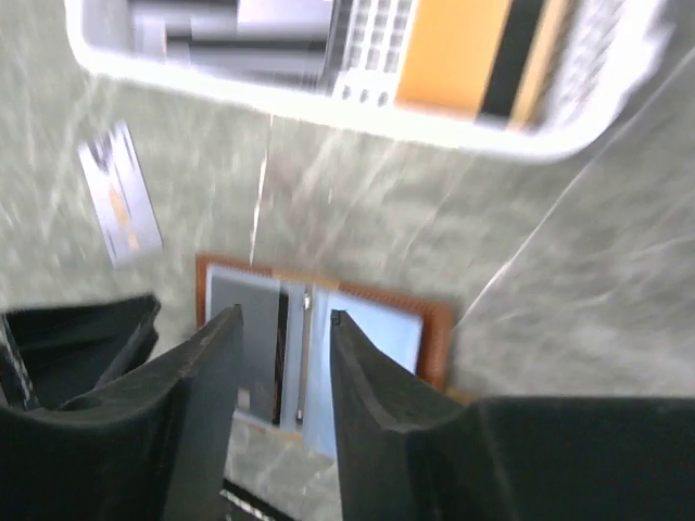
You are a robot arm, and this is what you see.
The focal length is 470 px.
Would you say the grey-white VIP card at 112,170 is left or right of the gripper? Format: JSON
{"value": "left"}
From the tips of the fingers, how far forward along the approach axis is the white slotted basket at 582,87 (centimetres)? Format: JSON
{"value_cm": 8.8}
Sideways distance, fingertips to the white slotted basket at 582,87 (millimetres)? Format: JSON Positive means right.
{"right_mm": 115}
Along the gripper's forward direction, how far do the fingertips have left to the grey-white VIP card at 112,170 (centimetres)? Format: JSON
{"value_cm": 17.2}
